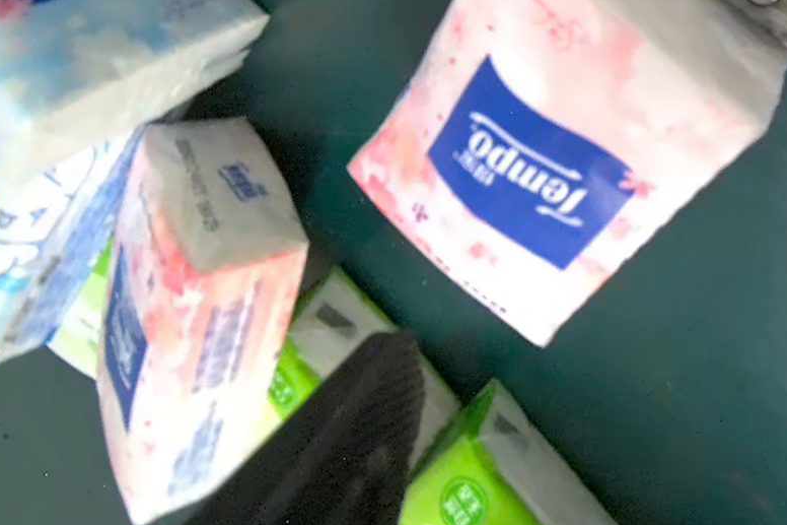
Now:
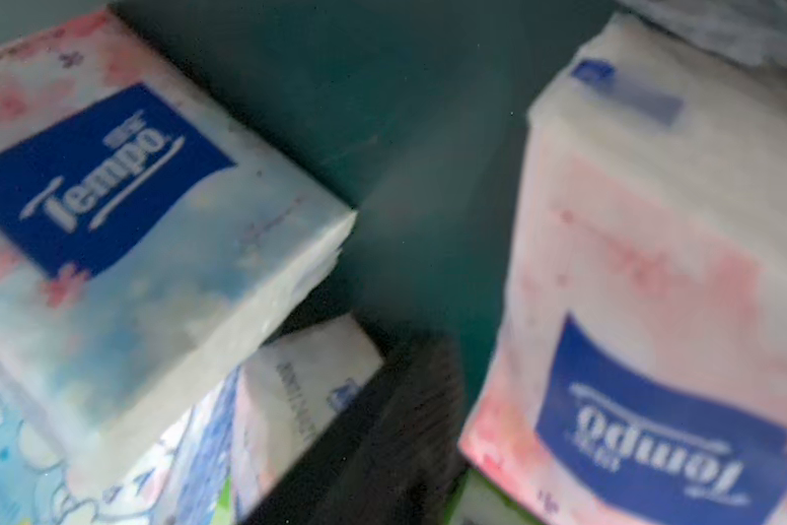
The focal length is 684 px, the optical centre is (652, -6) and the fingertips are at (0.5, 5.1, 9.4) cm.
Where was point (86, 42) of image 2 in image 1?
out of view
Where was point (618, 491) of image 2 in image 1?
[484, 204]
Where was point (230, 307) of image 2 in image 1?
[152, 56]
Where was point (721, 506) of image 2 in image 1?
[561, 225]
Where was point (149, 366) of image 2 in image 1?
[79, 81]
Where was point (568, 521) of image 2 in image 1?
[434, 229]
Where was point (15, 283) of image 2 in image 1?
out of view
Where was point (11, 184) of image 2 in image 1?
out of view
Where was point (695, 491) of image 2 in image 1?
[544, 210]
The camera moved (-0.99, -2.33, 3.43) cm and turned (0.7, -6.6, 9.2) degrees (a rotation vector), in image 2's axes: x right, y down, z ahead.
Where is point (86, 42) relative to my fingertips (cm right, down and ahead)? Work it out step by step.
Match in image 1: out of view, so can't triangulate
Estimated depth ≈ 14.6 cm
Right of the camera = (x - centre x) · depth / focal length = (86 - 652) · 14.6 / 684 = -12.1 cm
Down from the camera = (y - centre y) · depth / focal length = (42 - (-6)) · 14.6 / 684 = 1.0 cm
From the fingertips = (right, down, depth) - fingertips = (-12.1, 1.0, 14.6) - (0.5, 5.1, 9.4) = (-12.6, -4.1, 5.2) cm
Between the fingers? no
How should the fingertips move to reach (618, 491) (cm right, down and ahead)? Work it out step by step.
Match in image 1: (484, 204)
Lens distortion: small
Without the rotation = (484, 204) rotated by (-0.7, 6.6, -9.2) degrees = (600, 227)
Disparity in y = 227 - 491 = -264 px
Pixels from centre = 227 - (-6) = 233 px
Depth = (focal length · move down - pixels from centre · move ahead) / disparity = (684 · (-2.33) - 233 · 3.43) / (-264) = (-1593.72 - 799.19) / (-264) = -2392.91 / (-264) = 9.1 cm
Right of the camera ≈ -0.5 cm
Down from the camera ≈ 6.2 cm
From the fingertips = (right, down, depth) - fingertips = (-0.5, 6.2, 9.1) - (0.5, 5.1, 9.4) = (-1.0, 1.1, -0.3) cm
Between the fingers? yes
